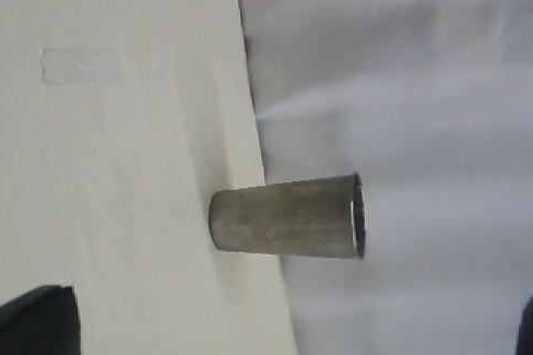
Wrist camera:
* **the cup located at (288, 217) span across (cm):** 7
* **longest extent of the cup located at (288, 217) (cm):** 16
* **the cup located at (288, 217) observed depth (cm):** 51
